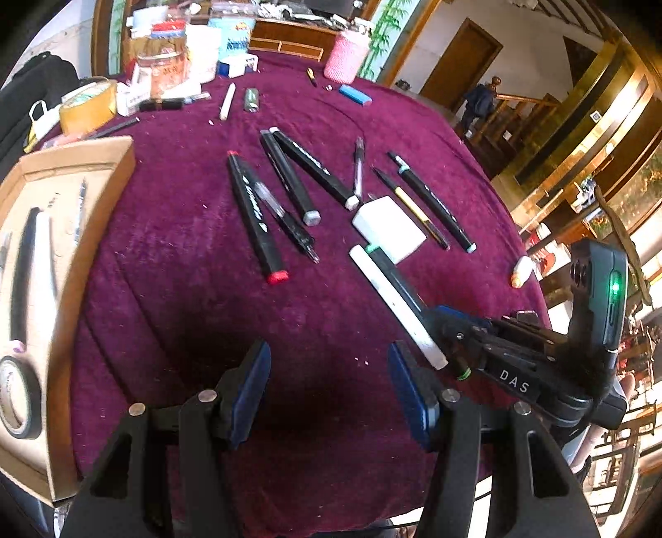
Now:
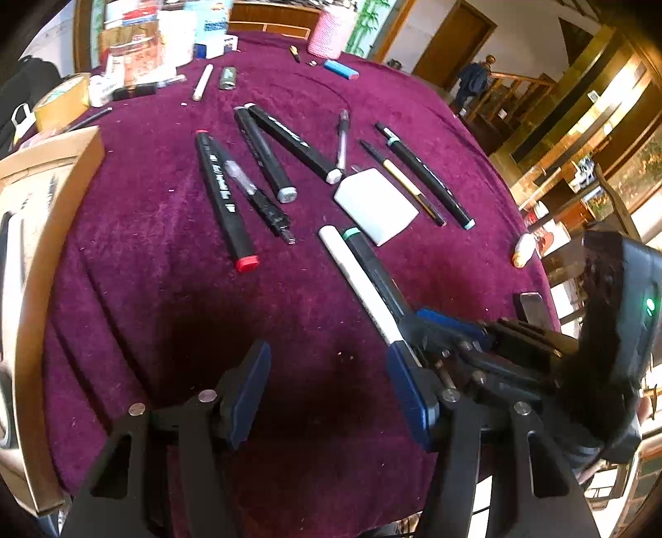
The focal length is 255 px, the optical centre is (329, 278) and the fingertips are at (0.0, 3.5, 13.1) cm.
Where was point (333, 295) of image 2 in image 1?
[352, 308]
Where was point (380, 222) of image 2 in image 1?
[392, 245]
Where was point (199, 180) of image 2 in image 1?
[231, 199]
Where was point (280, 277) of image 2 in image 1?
[306, 290]
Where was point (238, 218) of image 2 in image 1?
[270, 237]
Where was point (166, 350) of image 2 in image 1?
[203, 352]
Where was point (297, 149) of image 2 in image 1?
[319, 176]
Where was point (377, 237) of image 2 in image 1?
[391, 258]
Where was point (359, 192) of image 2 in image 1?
[374, 218]
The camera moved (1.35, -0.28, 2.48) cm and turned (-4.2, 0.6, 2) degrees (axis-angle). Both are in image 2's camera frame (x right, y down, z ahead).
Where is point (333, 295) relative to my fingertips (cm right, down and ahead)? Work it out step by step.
In image 1: (352, 308)
Lens distortion: small
Corrected for the turn = (352, 308) rotated by (4.2, -0.6, -2) degrees = (350, 288)
Shift in x = 350 - 333 = 17 px
Pixels from centre = 350 - 329 = 21 px
Depth = (focal length * move right - pixels from centre * move ahead) / shift = (255 * 1.35 - 21 * 2.48) / 17 = (344.25 - 52.08) / 17 = 292.17 / 17 = 17.2 cm
Right of the camera = (x - centre x) * depth / focal length = (333 - 329) * 17.2 / 255 = 0.3 cm
Down from the camera = (y - centre y) * depth / focal length = (295 - 278) * 17.2 / 255 = 1.1 cm
From the fingertips = (right, down, depth) - fingertips = (0.3, 1.1, 17.2) - (0.0, 3.5, 13.1) = (0.3, -2.4, 4.1) cm
Between the fingers? no
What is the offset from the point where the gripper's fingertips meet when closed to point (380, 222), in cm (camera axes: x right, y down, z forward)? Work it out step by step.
In image 1: (392, 245)
Lens distortion: small
Corrected for the turn = (392, 245) rotated by (4.2, -0.6, -2) degrees = (388, 224)
Shift in x = 388 - 380 = 8 px, too small to triangulate
Estimated depth ≈ 18.8 cm
Right of the camera ≈ 3.9 cm
Down from the camera ≈ -4.2 cm
From the fingertips = (right, down, depth) - fingertips = (3.9, -4.2, 18.8) - (0.0, 3.5, 13.1) = (3.9, -7.7, 5.7) cm
Between the fingers? no
